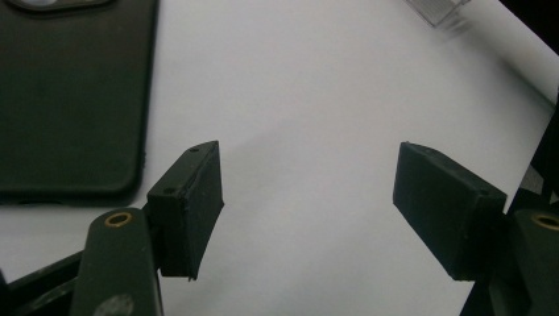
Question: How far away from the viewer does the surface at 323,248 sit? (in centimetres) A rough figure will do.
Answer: 17 centimetres

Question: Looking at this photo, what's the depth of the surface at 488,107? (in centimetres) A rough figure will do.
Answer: 30 centimetres

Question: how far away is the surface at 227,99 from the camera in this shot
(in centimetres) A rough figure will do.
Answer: 19 centimetres

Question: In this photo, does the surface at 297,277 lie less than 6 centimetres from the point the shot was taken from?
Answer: no

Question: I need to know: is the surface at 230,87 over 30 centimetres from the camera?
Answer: no

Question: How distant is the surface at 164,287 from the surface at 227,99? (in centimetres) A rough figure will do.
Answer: 11 centimetres

